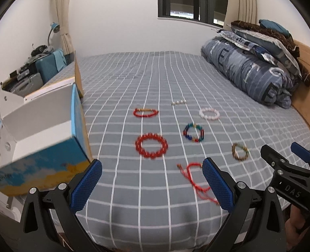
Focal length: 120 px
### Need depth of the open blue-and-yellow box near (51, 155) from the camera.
14.3 centimeters

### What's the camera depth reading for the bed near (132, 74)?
71.8 centimeters

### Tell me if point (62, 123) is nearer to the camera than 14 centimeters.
no

